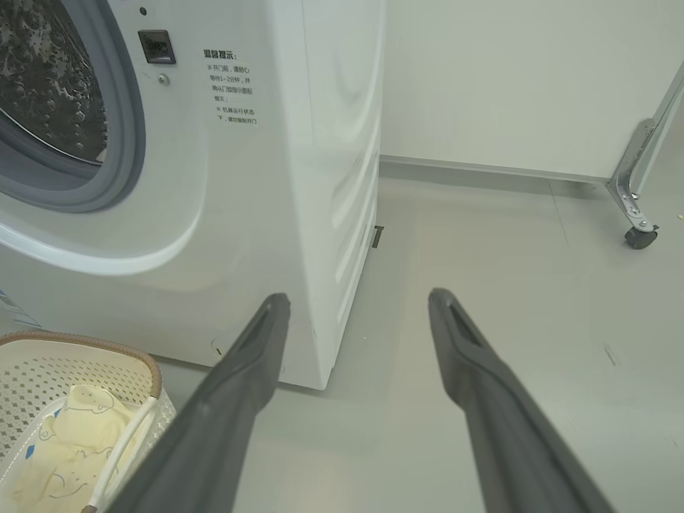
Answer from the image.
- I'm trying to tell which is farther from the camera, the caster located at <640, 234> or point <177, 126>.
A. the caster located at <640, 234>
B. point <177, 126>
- A
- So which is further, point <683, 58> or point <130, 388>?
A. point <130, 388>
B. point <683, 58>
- B
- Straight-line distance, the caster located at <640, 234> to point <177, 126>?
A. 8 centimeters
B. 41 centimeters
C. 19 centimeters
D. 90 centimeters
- D
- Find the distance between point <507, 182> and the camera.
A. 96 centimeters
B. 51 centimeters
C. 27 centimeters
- A
